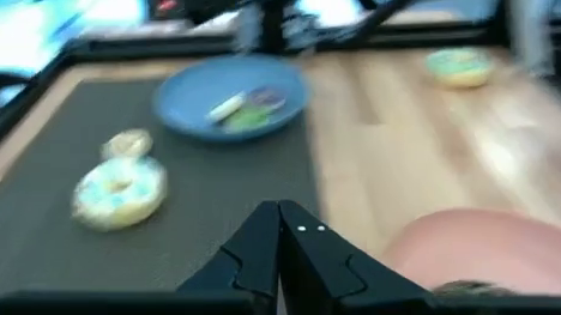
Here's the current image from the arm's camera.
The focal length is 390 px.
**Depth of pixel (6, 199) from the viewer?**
About 39 cm

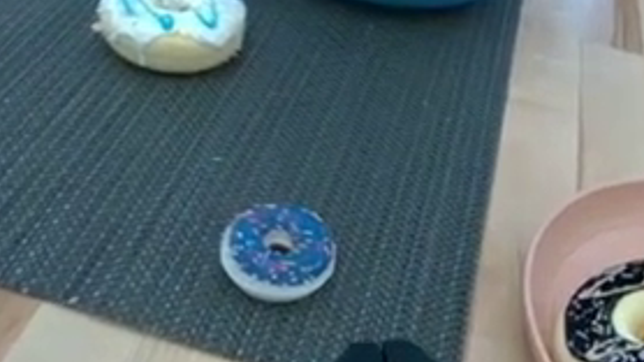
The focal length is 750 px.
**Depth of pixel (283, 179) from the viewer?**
About 38 cm

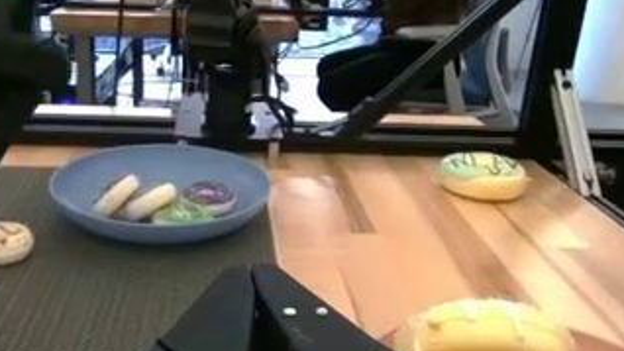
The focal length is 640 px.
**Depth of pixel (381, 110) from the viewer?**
About 79 cm

